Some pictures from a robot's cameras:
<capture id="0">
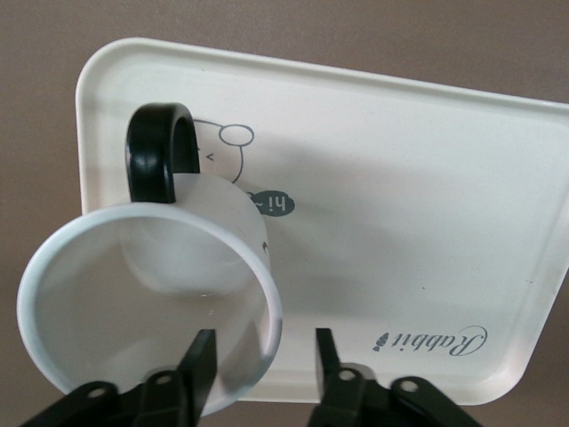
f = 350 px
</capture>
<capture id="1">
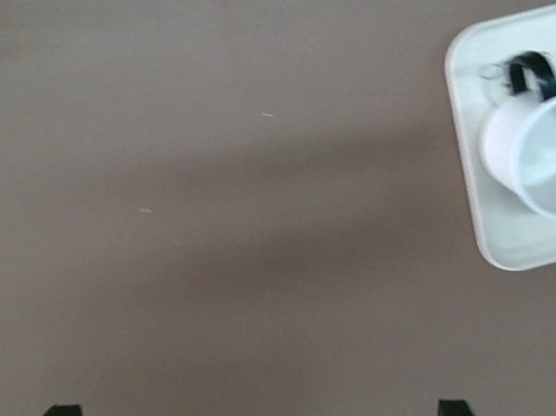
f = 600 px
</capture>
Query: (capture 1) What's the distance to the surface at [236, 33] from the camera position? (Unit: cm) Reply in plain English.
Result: The photo places the surface at [236, 33] at a depth of 48.0 cm.
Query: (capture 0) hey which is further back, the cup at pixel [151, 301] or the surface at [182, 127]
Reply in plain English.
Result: Depth comparison of the cup at pixel [151, 301] and the surface at [182, 127]: the farther is the cup at pixel [151, 301].
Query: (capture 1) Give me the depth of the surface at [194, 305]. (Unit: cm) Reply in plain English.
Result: Looking through the camera, the surface at [194, 305] is about 54.2 cm away.
